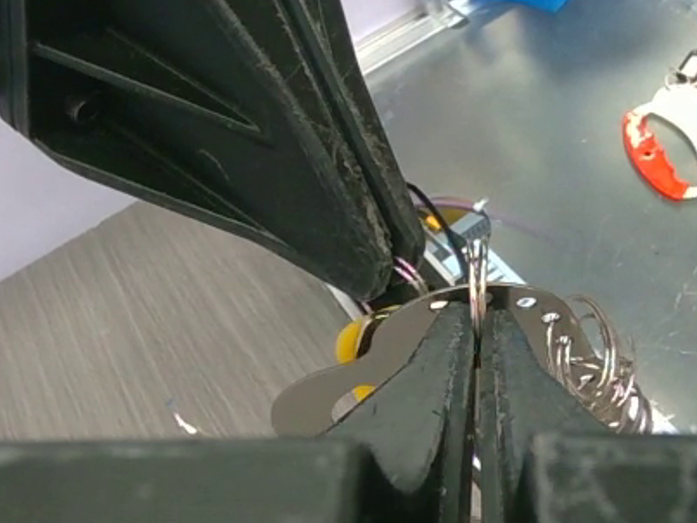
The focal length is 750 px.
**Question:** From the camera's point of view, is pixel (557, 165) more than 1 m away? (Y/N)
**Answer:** N

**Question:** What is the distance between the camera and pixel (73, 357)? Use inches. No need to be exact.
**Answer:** Around 28 in.

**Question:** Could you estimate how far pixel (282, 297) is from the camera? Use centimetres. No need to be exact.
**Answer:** The camera is 68 cm from pixel (282, 297).

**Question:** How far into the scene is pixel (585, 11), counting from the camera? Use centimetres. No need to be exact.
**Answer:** Depth: 79 cm.

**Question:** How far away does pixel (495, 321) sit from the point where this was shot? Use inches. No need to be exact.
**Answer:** 5 in or so.

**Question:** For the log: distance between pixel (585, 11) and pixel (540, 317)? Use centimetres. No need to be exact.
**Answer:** I get 74 cm.

